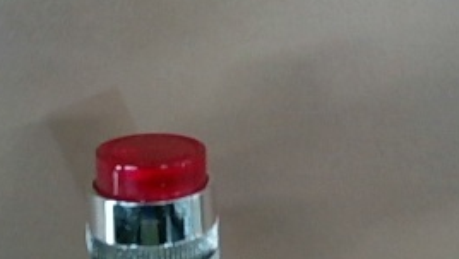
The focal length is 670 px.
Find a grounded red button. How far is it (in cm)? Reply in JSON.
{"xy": [139, 167], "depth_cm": 13.2}
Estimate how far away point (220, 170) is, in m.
0.20
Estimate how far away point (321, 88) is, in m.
0.19
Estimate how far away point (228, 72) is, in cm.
19.1
